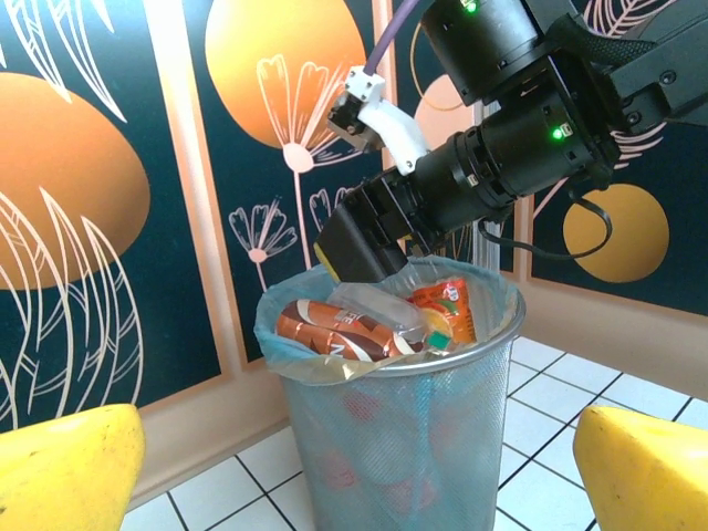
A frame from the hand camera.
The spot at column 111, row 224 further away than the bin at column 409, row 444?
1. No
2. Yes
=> 2
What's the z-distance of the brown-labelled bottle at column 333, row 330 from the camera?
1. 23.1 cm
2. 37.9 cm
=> 2
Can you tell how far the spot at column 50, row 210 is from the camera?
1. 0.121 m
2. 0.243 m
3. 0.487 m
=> 3
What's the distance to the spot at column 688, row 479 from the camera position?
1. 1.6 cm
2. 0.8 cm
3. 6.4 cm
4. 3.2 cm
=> 3
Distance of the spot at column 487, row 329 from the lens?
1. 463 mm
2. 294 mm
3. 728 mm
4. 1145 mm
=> 1
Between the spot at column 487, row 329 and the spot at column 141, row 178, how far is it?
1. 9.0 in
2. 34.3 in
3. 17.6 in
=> 3
